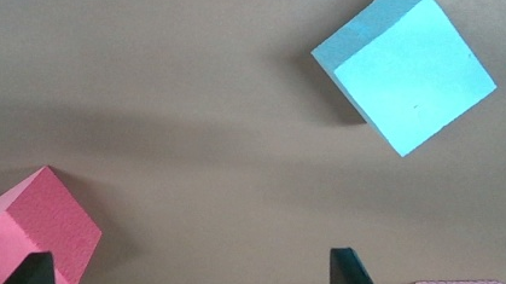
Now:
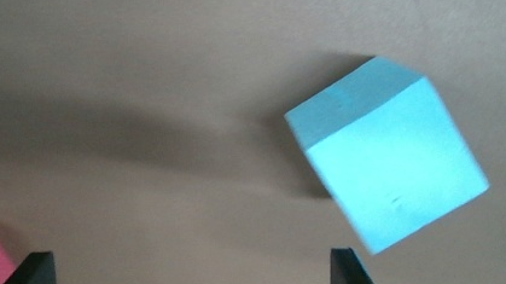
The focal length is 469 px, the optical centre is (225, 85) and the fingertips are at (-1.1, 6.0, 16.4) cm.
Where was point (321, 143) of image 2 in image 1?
[344, 63]
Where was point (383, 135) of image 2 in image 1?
[399, 51]
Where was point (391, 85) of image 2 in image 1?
[402, 8]
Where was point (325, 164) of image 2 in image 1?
[349, 81]
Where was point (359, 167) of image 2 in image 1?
[380, 80]
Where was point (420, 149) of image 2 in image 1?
[433, 59]
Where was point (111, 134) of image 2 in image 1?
[158, 89]
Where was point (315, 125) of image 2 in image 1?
[338, 52]
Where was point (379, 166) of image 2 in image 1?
[398, 77]
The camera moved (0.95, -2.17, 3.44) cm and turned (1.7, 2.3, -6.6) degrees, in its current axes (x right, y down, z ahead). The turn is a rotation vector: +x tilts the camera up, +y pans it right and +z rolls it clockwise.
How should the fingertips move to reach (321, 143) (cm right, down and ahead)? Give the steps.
In image 1: (344, 63)
Lens distortion: small
With the camera's turn undone = (344, 63) rotated by (-1.7, -2.3, 6.6) degrees = (325, 90)
Parallax in y = 90 − 143 = -53 px
Pixels from centre = 90 − 85 = 5 px
Depth = (focal length × move down − pixels from centre × move ahead) ÷ parallax = (469 × (-2.17) − 5 × 3.44) ÷ (-53) = (-1017.73 − 17.2) ÷ (-53) = -1034.93 ÷ (-53) = 19.5 cm
Right of the camera = (x − centre x) × depth ÷ focal length = (321 − 225) × 19.5 ÷ 469 = 4.0 cm
Down from the camera = (y − centre y) × depth ÷ focal length = (143 − 85) × 19.5 ÷ 469 = 2.4 cm
Offset = (right, down, depth) − fingertips = (4.0, 2.4, 19.5) − (-1.1, 6.0, 16.4) = (5.1, -3.6, 3.1) cm
Between the fingers? no
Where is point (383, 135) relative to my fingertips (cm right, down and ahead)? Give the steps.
In image 1: (399, 51)
Lens distortion: small
With the camera's turn undone = (399, 51) rotated by (-1.7, -2.3, 6.6) degrees = (380, 84)
Parallax in y = 84 − 135 = -51 px
Pixels from centre = 84 − 85 = -1 px
Depth = (focal length × move down − pixels from centre × move ahead) ÷ parallax = (469 × (-2.17) − (-1) × 3.44) ÷ (-51) = (-1017.73 − (-3.44)) ÷ (-51) = -1014.29 ÷ (-51) = 19.9 cm
Right of the camera = (x − centre x) × depth ÷ focal length = (383 − 225) × 19.9 ÷ 469 = 6.7 cm
Down from the camera = (y − centre y) × depth ÷ focal length = (135 − 85) × 19.9 ÷ 469 = 2.1 cm
Offset = (right, down, depth) − fingertips = (6.7, 2.1, 19.9) − (-1.1, 6.0, 16.4) = (7.8, -3.9, 3.5) cm
Between the fingers? no
